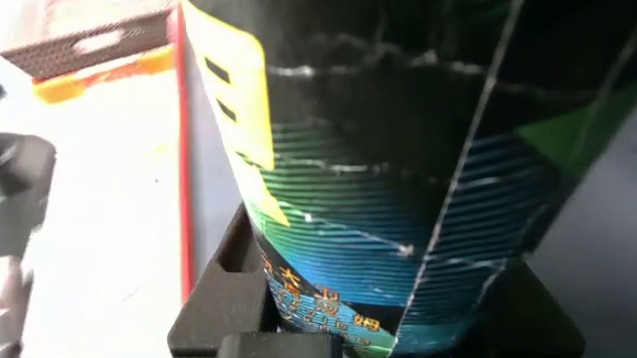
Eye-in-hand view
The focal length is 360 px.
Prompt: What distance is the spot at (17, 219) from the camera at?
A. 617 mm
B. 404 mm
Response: B.

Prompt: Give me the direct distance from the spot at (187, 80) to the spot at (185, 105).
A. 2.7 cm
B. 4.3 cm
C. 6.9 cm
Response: B.

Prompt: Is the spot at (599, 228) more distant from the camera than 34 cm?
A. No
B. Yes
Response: A.

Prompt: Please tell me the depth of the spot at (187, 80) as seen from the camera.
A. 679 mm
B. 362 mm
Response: B.

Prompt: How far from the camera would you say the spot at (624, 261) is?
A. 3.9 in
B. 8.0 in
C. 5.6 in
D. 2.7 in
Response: B.

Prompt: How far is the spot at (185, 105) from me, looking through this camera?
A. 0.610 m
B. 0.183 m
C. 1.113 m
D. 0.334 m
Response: D.

